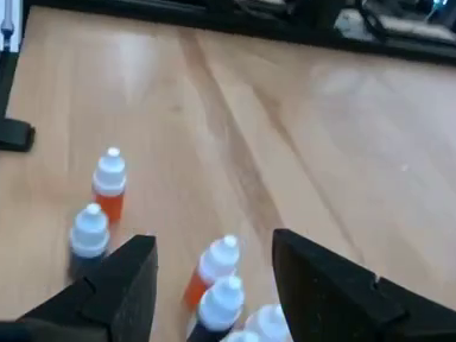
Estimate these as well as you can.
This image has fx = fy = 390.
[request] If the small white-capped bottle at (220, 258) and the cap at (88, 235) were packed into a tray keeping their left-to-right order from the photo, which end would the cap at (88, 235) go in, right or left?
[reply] Left
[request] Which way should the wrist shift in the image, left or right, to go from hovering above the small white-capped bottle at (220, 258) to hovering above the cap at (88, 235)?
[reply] Left
